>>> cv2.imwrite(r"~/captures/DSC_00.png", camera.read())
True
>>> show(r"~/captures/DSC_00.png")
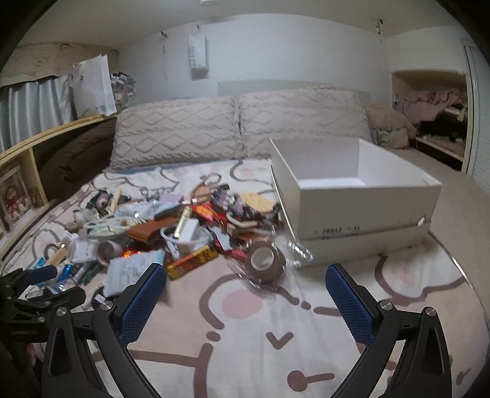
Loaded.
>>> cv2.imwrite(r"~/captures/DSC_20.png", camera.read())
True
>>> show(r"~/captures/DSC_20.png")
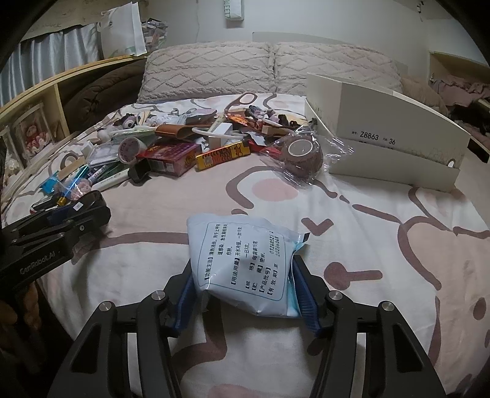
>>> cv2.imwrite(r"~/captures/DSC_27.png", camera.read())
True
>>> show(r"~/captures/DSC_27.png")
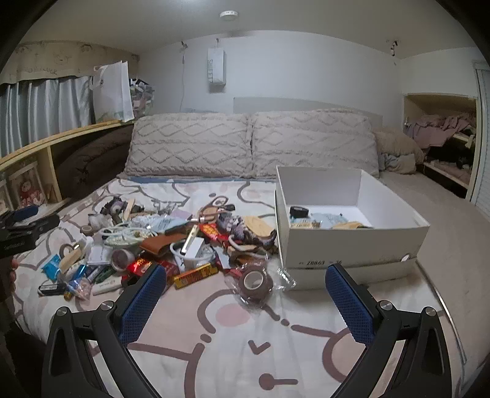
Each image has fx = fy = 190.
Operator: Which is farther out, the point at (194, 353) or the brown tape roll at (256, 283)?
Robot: the brown tape roll at (256, 283)
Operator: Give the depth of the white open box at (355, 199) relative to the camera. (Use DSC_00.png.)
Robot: 188 mm
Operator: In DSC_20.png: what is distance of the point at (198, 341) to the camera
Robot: 86 mm
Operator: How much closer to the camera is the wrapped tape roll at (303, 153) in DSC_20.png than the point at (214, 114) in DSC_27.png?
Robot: 690 mm
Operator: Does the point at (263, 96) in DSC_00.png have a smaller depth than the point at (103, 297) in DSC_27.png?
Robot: no
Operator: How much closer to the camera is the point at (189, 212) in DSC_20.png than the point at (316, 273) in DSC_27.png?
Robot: 87 mm
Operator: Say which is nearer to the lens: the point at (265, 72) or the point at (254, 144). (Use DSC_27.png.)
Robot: the point at (254, 144)
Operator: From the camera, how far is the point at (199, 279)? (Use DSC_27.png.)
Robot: 292 mm
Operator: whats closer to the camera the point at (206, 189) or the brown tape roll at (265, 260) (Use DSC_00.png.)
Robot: the brown tape roll at (265, 260)
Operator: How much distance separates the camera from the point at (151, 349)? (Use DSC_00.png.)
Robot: 138 mm
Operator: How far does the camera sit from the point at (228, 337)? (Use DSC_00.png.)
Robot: 156 mm
